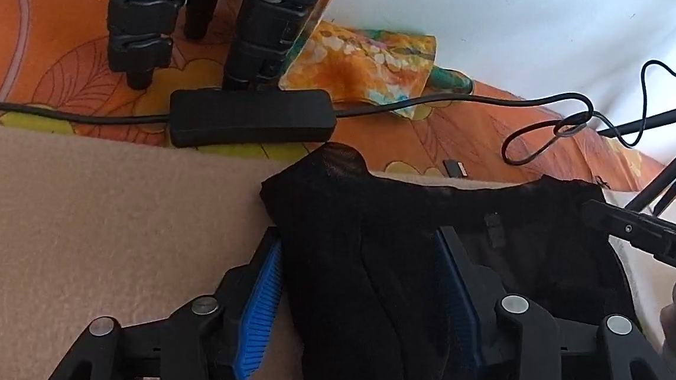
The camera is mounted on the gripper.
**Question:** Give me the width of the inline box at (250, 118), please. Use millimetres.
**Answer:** 21 mm

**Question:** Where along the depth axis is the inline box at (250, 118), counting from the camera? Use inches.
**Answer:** 5 in

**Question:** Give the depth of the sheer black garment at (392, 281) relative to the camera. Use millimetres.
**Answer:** 112 mm

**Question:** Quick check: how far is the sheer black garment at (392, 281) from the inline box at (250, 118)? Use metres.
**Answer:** 0.08 m

